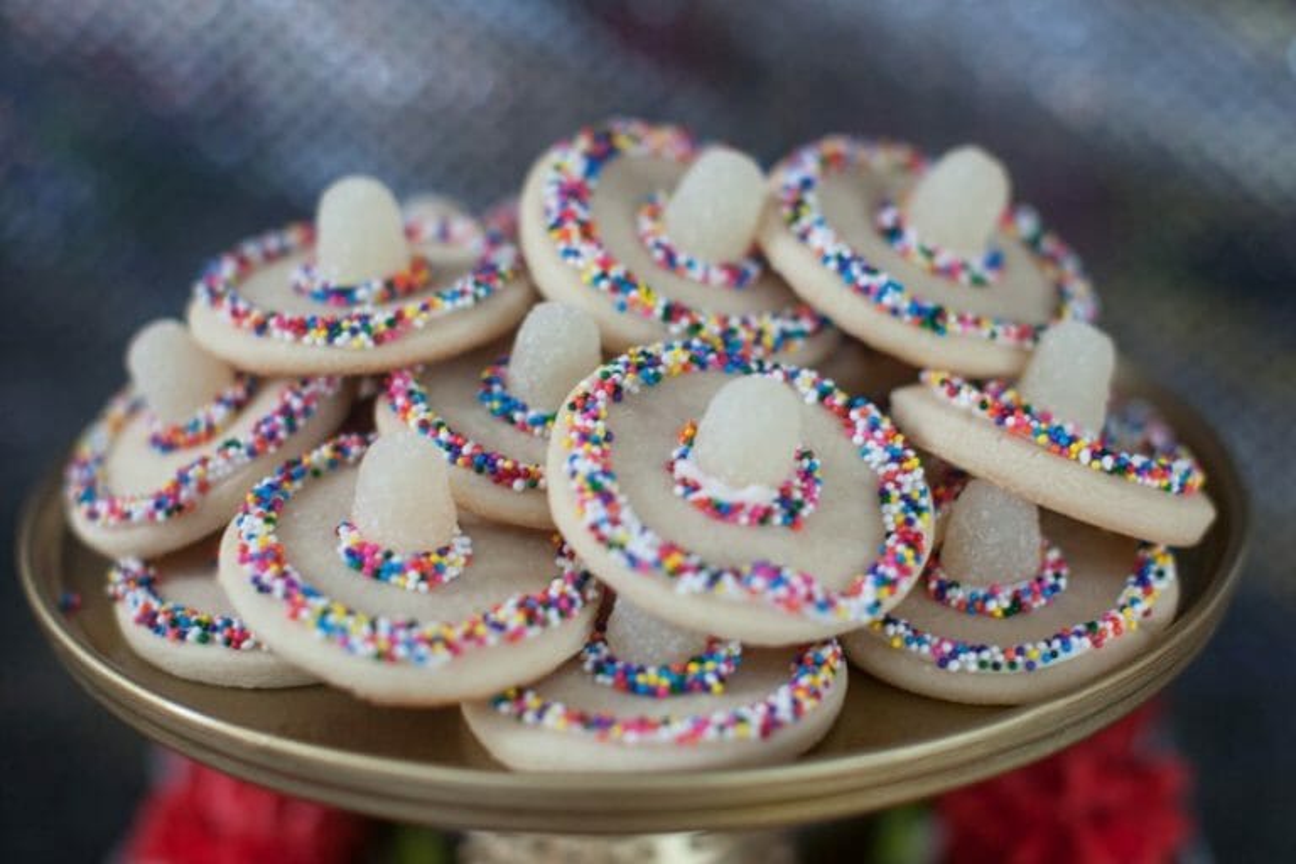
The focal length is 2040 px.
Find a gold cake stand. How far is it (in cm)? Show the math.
Location: (601, 804)
Opposite edges: (112, 711), (1209, 635)
Size in the image = √((1209 − 112)² + (711 − 635)²) = 1100 px
Real size ≈ 19.8 cm
Distance from the camera = focal length × real size ÷ size in the image = 2040 × 19.8 ÷ 1100 = 36.7 cm
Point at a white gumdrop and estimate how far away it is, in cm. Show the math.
Location: (404, 495)
Opposite edges: (387, 436), (419, 550)
Size in the image = √((419 − 387)² + (550 − 436)²) = 118 px
Real size ≈ 2.2 cm
Distance from the camera = focal length × real size ÷ size in the image = 2040 × 2.2 ÷ 118 = 38.0 cm
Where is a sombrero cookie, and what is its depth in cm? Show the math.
Location: (736, 493)
Opposite edges: (554, 432), (925, 557)
Size in the image = √((925 − 554)² + (557 − 432)²) = 391 px
Real size ≈ 7.2 cm
Distance from the camera = focal length × real size ÷ size in the image = 2040 × 7.2 ÷ 391 = 37.6 cm
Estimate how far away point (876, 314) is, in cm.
42.1
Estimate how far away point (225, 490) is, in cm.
41.3
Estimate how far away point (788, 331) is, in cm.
43.2
